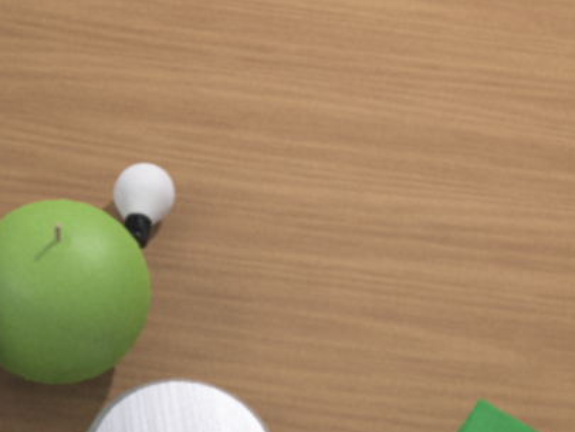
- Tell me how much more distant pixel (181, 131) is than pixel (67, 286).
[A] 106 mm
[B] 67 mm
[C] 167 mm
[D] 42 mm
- C
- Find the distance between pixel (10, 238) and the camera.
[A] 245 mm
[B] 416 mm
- B
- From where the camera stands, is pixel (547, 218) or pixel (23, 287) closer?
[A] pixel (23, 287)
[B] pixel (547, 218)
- A
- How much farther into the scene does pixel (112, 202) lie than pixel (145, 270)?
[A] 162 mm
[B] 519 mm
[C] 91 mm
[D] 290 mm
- C
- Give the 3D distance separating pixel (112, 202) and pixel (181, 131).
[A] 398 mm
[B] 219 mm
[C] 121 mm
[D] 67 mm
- D
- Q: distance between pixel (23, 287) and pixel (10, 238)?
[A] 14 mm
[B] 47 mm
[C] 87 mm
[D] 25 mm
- D
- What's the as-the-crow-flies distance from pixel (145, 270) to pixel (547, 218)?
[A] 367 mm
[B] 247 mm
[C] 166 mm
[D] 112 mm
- B
